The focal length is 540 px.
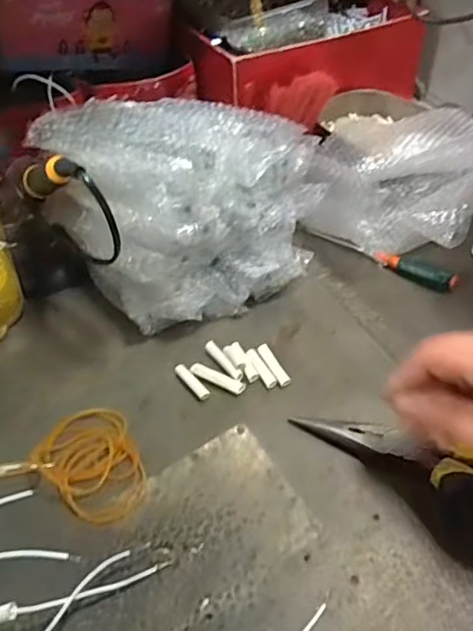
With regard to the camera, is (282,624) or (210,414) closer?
(282,624)

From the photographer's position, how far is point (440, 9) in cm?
63.9

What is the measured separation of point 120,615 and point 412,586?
15.7cm

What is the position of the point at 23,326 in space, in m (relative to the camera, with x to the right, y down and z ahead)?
(-0.173, 0.008, 0.445)

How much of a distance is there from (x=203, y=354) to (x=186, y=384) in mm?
30

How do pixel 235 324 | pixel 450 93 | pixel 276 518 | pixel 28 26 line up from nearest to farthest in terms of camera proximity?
1. pixel 276 518
2. pixel 235 324
3. pixel 28 26
4. pixel 450 93

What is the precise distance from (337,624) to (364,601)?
20 millimetres

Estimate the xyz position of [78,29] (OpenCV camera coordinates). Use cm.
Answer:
(-17.5, -31.8, 59.7)

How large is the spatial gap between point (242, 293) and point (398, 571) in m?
0.22

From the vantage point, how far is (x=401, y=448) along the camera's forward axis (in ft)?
1.10

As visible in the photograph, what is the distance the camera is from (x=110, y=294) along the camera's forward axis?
18.32 inches

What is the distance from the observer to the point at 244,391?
0.39 metres

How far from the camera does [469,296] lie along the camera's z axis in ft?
1.46

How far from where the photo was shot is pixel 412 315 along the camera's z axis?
43.7 centimetres

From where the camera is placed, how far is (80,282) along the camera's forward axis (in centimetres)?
47.6

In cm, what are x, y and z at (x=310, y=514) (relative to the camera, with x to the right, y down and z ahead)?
(4.4, 11.7, 32.3)

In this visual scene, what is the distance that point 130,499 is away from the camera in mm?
334

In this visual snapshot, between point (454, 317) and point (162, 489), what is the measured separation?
0.26 m

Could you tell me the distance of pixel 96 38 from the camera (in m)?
0.61

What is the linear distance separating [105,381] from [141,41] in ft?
1.48

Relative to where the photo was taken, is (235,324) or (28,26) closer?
(235,324)

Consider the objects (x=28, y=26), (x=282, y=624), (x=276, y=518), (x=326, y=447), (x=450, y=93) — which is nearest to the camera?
(x=282, y=624)

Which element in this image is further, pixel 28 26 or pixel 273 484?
pixel 28 26
